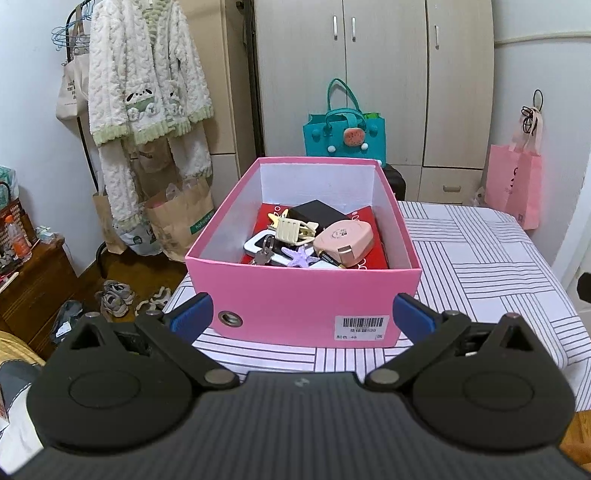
From the camera's viewpoint, the closer of the surface at column 280, row 281 and the surface at column 178, row 89 is the surface at column 280, row 281.
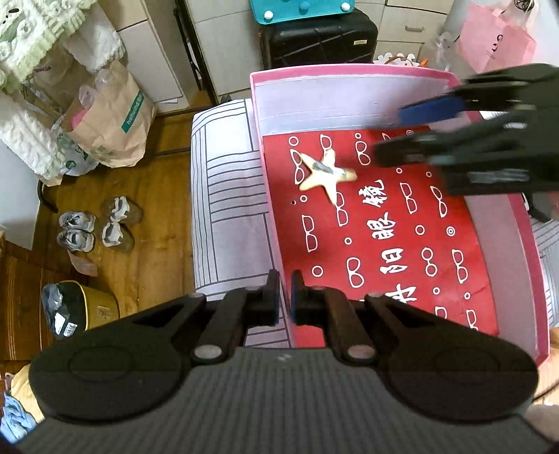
From the camera's viewpoint, the closer of the surface at column 484, row 185 and the surface at column 385, row 19 is the surface at column 484, row 185.
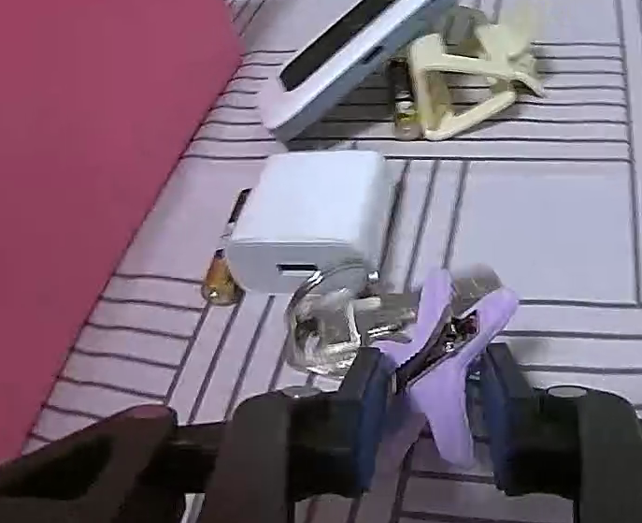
From the camera's viewpoint, the closer of the surface at column 280, row 23 and the surface at column 392, row 119 is the surface at column 392, row 119.
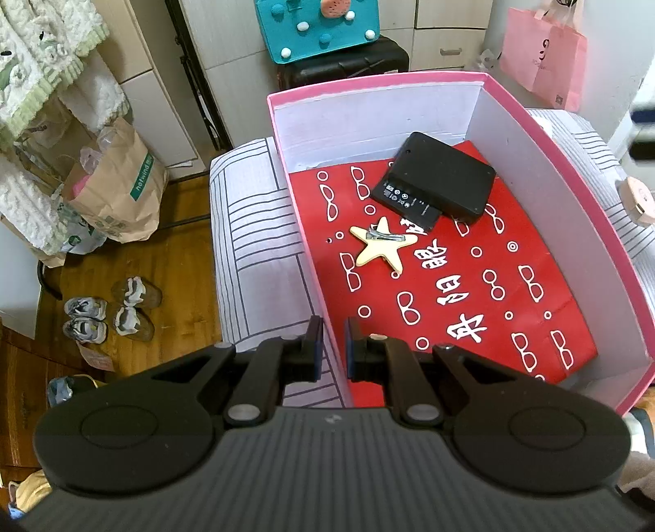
From the camera's viewpoint, the closer of the surface at column 254, row 309 and the surface at column 247, row 223 is the surface at column 254, row 309.
